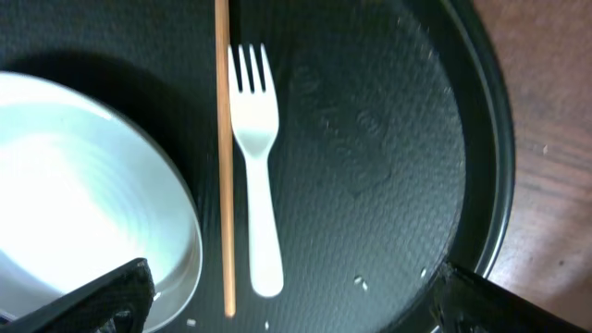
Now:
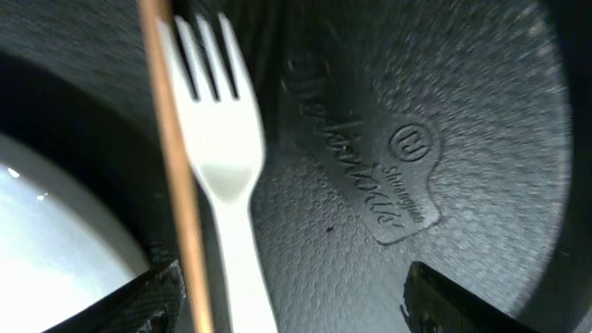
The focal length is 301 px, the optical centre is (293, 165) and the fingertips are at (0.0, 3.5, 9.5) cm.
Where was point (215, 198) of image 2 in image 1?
[246, 153]
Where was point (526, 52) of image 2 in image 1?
[427, 67]
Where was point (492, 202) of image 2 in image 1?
[420, 162]
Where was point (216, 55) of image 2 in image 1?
[255, 66]
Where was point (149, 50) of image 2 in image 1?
[216, 62]
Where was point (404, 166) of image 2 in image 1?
[364, 137]
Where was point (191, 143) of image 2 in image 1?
[235, 118]
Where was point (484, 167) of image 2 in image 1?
[412, 139]
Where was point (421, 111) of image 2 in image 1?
[372, 102]
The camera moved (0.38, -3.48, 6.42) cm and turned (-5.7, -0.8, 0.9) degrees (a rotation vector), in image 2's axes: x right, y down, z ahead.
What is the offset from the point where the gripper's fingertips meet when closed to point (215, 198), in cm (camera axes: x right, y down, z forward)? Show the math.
In image 1: (246, 153)
Lens distortion: small
With the camera's turn undone = (246, 153) rotated by (5.7, 0.8, -0.9) degrees = (249, 124)
Parallax in y = 124 - 198 = -74 px
Pixels from centre = 124 - 165 = -41 px
Depth = (focal length * move down - pixels from centre * move ahead) / parallax = (301 * (-3.48) - (-41) * 6.42) / (-74) = (-1047.48 - (-263.22)) / (-74) = -784.26 / (-74) = 10.6 cm
Right of the camera = (x - centre x) * depth / focal length = (215 - 293) * 10.6 / 301 = -2.7 cm
Down from the camera = (y - centre y) * depth / focal length = (198 - 165) * 10.6 / 301 = 1.2 cm
Offset = (right, down, depth) - fingertips = (-2.7, 1.2, 10.6) - (0.0, 3.5, 9.5) = (-2.7, -2.3, 1.1) cm
Between the fingers? no
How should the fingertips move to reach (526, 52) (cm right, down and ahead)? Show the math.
In image 1: (427, 67)
Lens distortion: small
With the camera's turn undone = (427, 67) rotated by (5.7, 0.8, -0.9) degrees = (436, 30)
Parallax in x = 436 - 526 = -90 px
Pixels from centre = 436 - 293 = 143 px
Depth = (focal length * move right - pixels from centre * move ahead) / parallax = (301 * 0.38 - 143 * 6.42) / (-90) = (114.38 - 918.06) / (-90) = -803.68 / (-90) = 8.9 cm
Right of the camera = (x - centre x) * depth / focal length = (526 - 293) * 8.9 / 301 = 6.9 cm
Down from the camera = (y - centre y) * depth / focal length = (52 - 165) * 8.9 / 301 = -3.3 cm
Offset = (right, down, depth) - fingertips = (6.9, -3.3, 8.9) - (0.0, 3.5, 9.5) = (6.9, -6.8, -0.6) cm
Between the fingers? no
